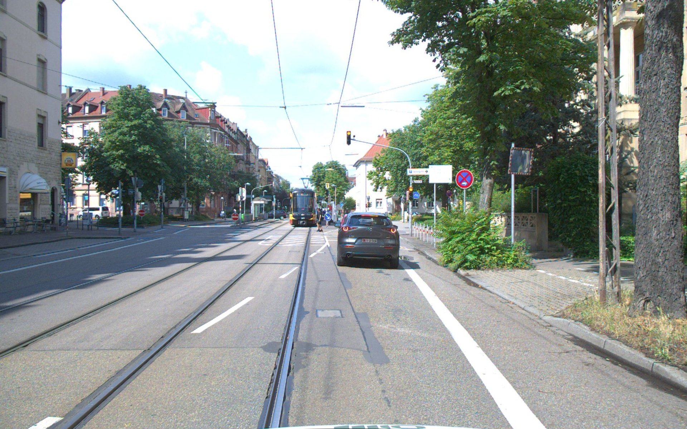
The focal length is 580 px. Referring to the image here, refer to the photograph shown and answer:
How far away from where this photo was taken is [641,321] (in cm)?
738

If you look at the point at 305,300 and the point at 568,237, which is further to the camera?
the point at 568,237

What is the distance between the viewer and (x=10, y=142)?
33.2 m

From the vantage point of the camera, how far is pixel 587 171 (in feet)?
60.6

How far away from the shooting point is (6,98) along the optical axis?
32764 mm

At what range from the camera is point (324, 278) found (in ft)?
43.5

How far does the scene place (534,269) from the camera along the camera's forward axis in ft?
51.3

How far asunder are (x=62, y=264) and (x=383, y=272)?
33.0 feet

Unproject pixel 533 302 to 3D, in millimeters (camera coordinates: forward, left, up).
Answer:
(10397, -3324, -1577)

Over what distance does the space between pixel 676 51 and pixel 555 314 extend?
403 cm

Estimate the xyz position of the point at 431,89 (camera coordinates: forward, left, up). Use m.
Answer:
(47.61, -6.82, 9.56)

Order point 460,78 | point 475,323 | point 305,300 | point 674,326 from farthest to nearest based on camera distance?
point 460,78, point 305,300, point 475,323, point 674,326

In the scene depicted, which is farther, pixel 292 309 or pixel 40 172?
pixel 40 172

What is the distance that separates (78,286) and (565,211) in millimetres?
14433

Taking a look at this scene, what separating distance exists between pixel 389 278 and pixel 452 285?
1.53m

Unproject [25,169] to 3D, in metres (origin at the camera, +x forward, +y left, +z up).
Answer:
(34.88, 19.55, 2.38)

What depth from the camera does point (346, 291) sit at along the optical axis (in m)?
11.3

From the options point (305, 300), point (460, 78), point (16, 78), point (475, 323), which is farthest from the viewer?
point (16, 78)

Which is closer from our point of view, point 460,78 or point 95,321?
point 95,321

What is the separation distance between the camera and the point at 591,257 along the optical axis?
18431mm

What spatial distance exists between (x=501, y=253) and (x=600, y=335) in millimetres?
9306

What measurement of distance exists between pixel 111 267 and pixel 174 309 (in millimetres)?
7945

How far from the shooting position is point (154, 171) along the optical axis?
5767cm
